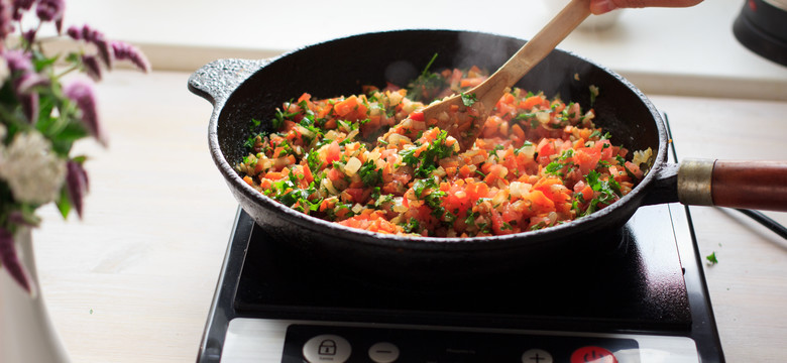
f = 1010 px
Question: Where along the depth axis is the skillet handle at (x=222, y=78), counting from the camera? Reply in plain English.
Answer: The depth is 74.1 centimetres.

Question: Where along the depth axis is the cooked vegetable mixture at (x=433, y=164), counting from the camera? Reply in plain English.
Answer: The depth is 72.1 centimetres.

Question: Where along the depth axis is the pan rim at (x=419, y=239), counting from the camera? Reply in plain English.
Answer: The depth is 57.9 centimetres.

Question: Can u tell how long the cooked vegetable mixture at (x=433, y=164) is
Reply in plain English.
Answer: around 29.3 centimetres

Question: How long is it, the pan rim at (x=419, y=239)? Reply in plain English.
Answer: 25.1 centimetres, roughly.

